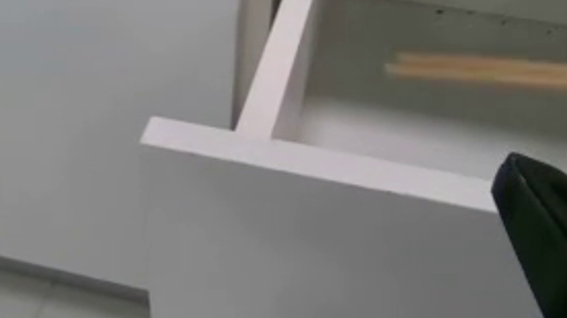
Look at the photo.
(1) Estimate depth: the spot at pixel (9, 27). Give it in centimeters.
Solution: It's about 51.3 cm away.
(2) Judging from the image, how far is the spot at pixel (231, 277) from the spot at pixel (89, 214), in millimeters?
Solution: That's roughly 356 mm.
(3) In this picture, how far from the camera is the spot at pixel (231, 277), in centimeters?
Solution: Its depth is about 32.2 cm.
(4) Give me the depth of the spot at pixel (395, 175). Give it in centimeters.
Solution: It's roughly 27.5 cm from the lens.
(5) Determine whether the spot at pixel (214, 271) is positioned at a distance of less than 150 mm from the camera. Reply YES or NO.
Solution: NO
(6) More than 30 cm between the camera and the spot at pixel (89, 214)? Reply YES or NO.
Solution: YES
